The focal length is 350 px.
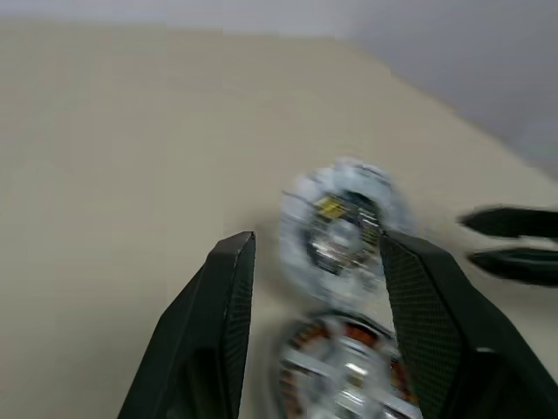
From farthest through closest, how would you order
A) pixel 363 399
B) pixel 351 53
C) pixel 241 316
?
pixel 351 53 → pixel 363 399 → pixel 241 316

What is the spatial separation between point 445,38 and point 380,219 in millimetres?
839

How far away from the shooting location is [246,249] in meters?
0.09

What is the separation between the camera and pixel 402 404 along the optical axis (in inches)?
7.24

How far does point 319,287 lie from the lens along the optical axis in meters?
0.22

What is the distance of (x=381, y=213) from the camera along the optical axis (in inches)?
8.74

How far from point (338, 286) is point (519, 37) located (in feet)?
3.10

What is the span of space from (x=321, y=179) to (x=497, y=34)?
2.958 ft

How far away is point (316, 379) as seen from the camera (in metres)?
0.19

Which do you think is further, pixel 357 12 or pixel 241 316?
pixel 357 12

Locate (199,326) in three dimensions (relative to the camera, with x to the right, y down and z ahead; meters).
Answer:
(-0.015, 0.021, 0.063)

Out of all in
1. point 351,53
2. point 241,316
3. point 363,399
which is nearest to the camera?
point 241,316

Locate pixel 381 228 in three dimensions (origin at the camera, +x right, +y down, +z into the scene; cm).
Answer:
(6.6, 1.1, 22.2)

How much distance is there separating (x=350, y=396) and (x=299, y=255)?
8.4 centimetres

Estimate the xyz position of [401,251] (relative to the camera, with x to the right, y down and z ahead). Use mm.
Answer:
(30, 10, 86)

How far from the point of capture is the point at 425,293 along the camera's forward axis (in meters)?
0.07

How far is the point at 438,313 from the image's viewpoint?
6.5 centimetres

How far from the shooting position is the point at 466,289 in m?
0.07

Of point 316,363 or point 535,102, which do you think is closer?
point 316,363

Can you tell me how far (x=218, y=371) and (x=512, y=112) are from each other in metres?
1.02

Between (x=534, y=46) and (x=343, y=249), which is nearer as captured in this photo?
(x=343, y=249)

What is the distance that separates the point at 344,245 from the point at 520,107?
918 millimetres

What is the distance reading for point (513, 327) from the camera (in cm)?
6.2
